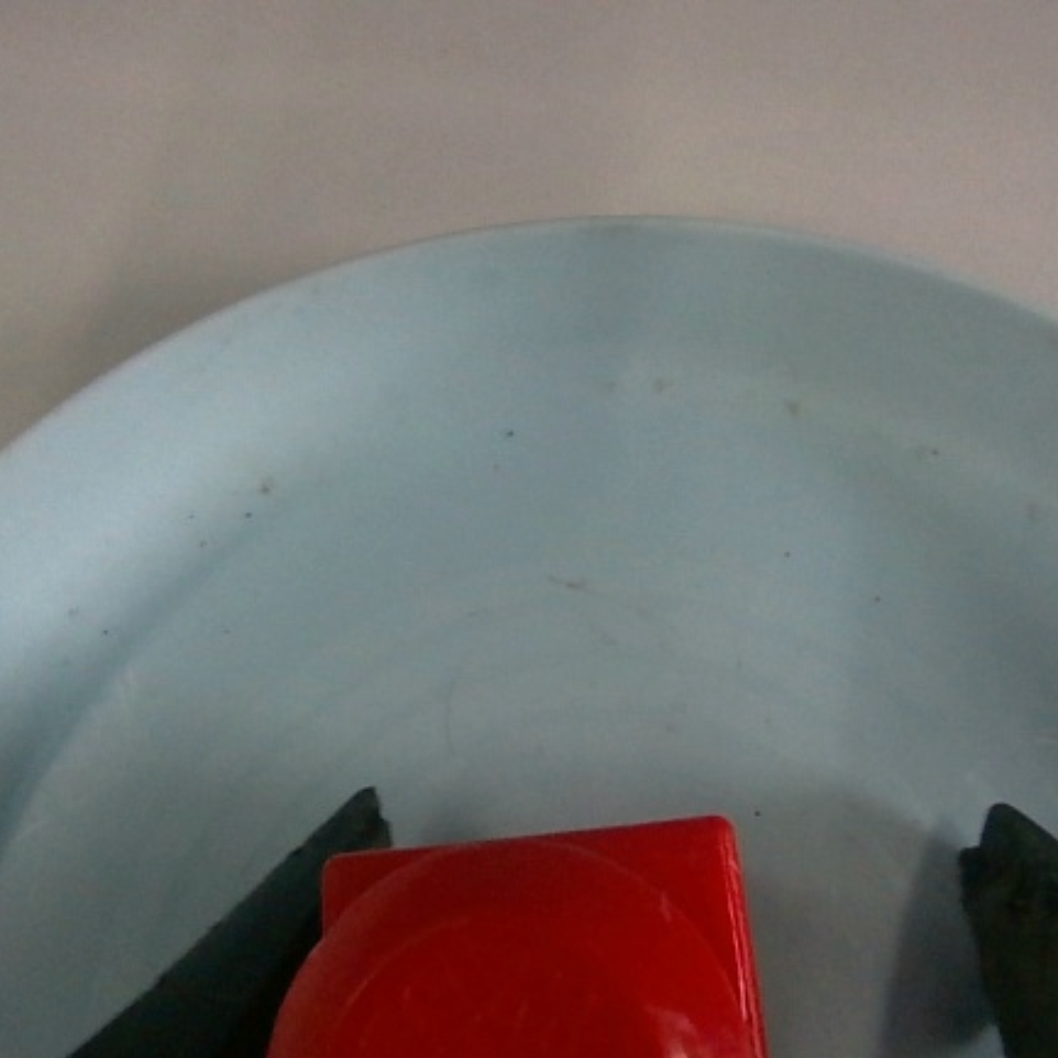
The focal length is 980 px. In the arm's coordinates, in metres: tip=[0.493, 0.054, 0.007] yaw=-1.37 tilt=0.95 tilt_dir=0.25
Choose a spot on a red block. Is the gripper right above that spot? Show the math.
Red block: at (521, 1015)
Spot straight below the gripper: (677, 833)
Error right in the image ~ -0.010 m
Error up in the image ~ -0.020 m
Image right, in the arm's axes = (cos(yaw), sin(yaw)) = (cos(-1.37), sin(-1.37)) = (0.199, -0.980)
Image up, in the arm's axes = (-sin(yaw), cos(yaw)) = (0.980, 0.199)
Move = error right * image right + error up * image up = -0.010 * (0.199, -0.980) + (-0.020) * (0.980, 0.199) = (-0.022, 0.006) m
New position = tip + move = (0.493, 0.054) + (-0.022, 0.006) = (0.471, 0.060) m
Length of the move = sqrt((-0.022)**2 + 0.006**2) = 0.023 m
Lined up (within 0.02 m)? 0.023 >= 0.02, so no
